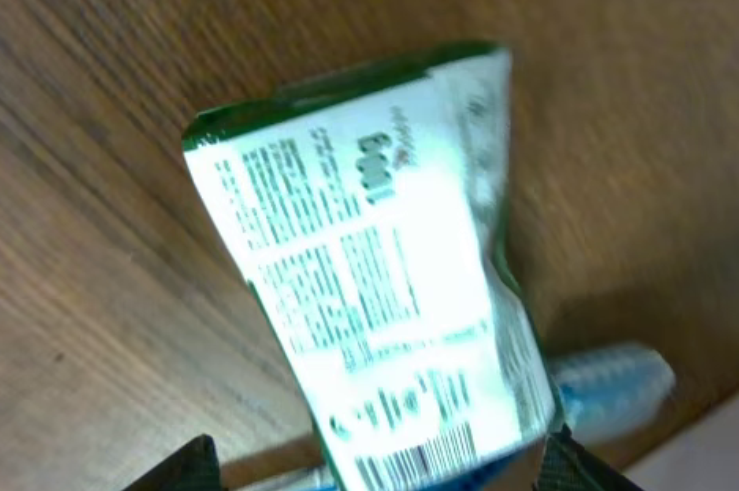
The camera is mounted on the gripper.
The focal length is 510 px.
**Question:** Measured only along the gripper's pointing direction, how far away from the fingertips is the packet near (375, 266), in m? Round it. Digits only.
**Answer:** 0.01

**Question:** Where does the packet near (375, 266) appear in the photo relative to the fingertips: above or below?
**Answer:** Above.

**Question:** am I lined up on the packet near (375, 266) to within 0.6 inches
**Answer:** No.

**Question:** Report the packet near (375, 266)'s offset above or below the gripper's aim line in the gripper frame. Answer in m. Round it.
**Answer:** up by 0.04

